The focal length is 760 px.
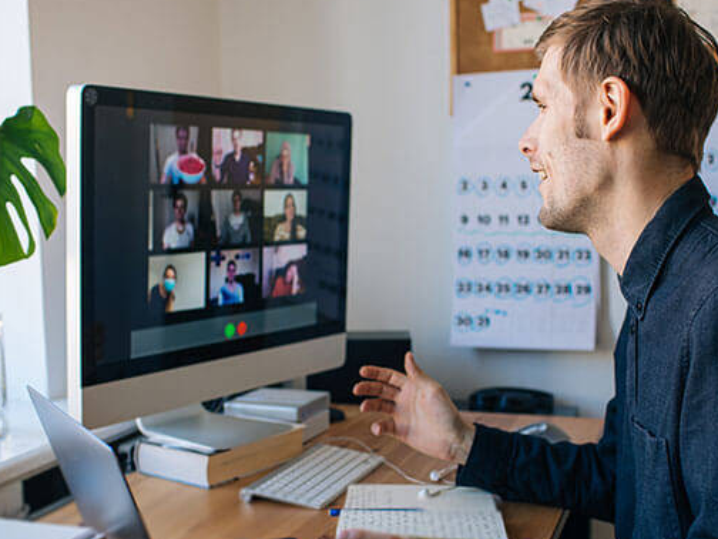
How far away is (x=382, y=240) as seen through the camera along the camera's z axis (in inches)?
83.1

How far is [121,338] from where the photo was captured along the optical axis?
1212mm

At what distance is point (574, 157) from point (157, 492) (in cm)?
86

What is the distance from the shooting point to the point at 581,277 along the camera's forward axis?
6.29 feet

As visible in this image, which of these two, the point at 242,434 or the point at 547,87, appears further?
the point at 242,434

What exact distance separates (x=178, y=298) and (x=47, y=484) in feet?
1.85

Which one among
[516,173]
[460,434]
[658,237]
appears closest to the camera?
[658,237]

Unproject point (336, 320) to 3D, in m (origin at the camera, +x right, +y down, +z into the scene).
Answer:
(-0.05, 0.11, 1.60)

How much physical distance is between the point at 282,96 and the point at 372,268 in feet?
1.81

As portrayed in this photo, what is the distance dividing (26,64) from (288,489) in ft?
3.24

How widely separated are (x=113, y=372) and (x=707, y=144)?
1.46 m

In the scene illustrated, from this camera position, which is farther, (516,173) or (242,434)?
(516,173)

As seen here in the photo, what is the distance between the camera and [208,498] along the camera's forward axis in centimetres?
125

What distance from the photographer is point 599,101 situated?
1042mm

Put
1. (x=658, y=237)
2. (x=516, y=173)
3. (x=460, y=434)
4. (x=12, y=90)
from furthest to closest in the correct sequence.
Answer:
1. (x=516, y=173)
2. (x=12, y=90)
3. (x=460, y=434)
4. (x=658, y=237)

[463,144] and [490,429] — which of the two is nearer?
[490,429]

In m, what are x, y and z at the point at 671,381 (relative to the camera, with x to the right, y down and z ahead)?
(0.38, 0.13, 0.91)

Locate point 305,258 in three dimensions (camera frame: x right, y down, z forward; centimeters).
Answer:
(-11, -2, 153)

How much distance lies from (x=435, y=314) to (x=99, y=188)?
1124mm

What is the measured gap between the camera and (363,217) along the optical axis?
2.12 m

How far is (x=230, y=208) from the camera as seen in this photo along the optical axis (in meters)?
1.37

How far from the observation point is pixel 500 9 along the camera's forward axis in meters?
1.93

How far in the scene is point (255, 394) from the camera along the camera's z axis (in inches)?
66.6
